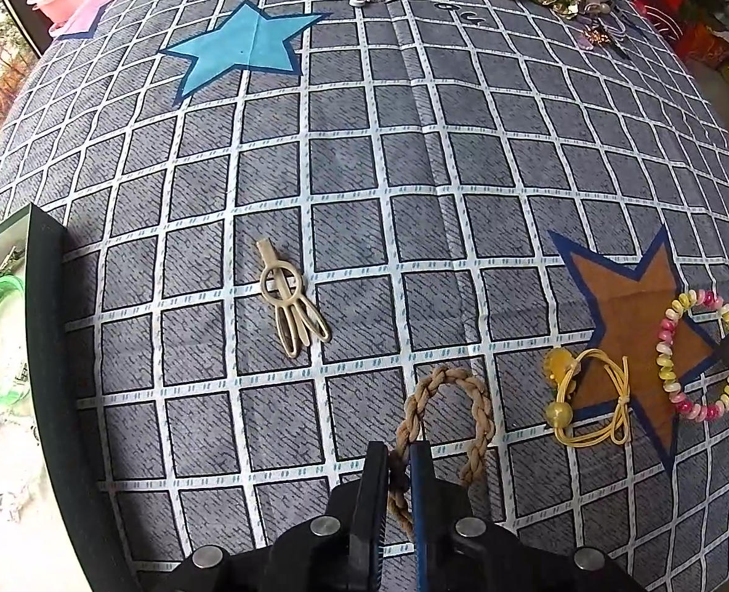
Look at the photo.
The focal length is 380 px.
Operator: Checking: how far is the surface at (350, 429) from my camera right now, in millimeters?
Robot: roughly 159 millimeters
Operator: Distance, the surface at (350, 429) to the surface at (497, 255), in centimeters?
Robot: roughly 11.2 centimeters
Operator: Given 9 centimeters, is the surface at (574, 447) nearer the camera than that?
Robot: nope
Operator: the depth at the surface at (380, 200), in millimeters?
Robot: roughly 191 millimeters
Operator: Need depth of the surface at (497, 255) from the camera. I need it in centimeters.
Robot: roughly 18.5 centimeters
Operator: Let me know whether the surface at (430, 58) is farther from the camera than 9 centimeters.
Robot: yep
